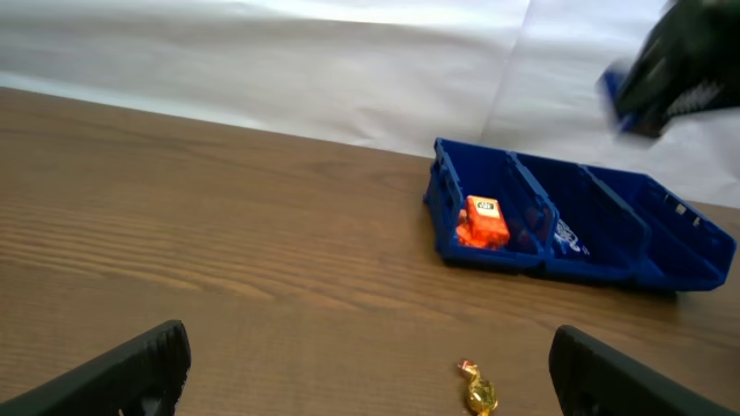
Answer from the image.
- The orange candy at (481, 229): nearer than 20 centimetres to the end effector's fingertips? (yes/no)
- No
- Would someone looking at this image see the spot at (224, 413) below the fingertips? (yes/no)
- Yes
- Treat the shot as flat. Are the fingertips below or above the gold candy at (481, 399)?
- Above
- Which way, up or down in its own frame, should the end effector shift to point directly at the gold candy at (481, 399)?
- Down
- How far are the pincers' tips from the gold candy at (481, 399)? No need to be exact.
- About 21 centimetres
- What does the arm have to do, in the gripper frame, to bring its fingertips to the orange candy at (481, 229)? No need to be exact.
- 11 centimetres to the right, 12 centimetres down, 27 centimetres forward
